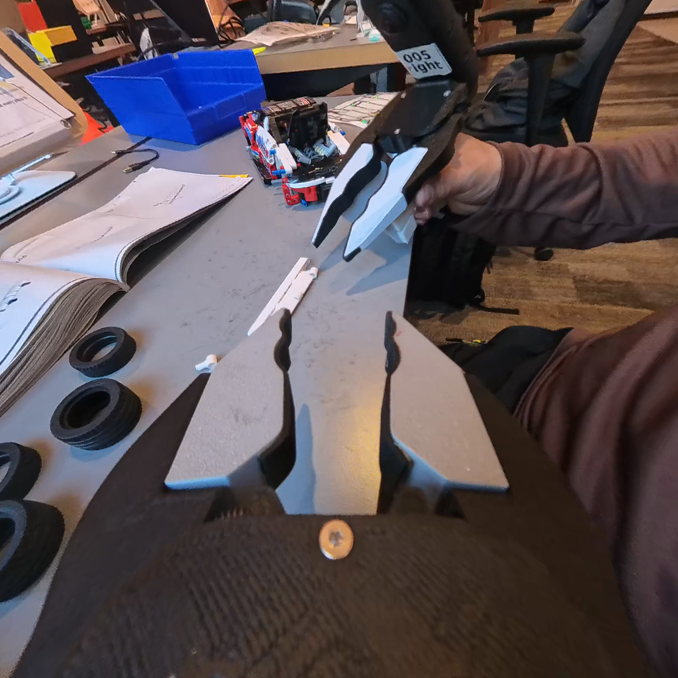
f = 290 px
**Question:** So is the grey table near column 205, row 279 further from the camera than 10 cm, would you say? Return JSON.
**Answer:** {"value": true}

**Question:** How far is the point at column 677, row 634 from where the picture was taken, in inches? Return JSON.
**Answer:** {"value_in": 4.6}

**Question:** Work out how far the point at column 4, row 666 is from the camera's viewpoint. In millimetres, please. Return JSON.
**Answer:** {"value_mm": 128}

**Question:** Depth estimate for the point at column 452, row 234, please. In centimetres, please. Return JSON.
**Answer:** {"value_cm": 83.6}

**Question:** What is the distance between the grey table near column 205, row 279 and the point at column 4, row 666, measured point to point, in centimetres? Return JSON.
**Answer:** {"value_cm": 26.5}

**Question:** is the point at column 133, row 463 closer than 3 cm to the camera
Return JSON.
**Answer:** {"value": false}

